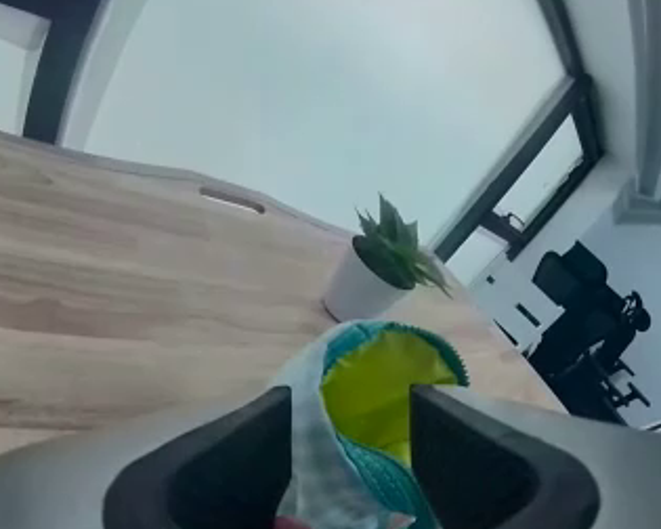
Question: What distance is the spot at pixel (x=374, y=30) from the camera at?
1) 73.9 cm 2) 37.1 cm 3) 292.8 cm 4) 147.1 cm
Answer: 1)

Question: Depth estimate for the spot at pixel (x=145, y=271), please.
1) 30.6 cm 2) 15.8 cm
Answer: 1)

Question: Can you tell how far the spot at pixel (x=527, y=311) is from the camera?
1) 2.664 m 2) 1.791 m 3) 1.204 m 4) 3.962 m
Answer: 3)

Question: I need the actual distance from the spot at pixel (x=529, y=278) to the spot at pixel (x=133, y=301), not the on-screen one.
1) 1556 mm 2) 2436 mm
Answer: 2)

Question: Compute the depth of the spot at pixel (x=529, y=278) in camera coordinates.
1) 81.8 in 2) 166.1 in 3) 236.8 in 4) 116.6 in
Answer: 1)

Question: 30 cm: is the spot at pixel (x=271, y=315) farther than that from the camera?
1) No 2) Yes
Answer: 2)

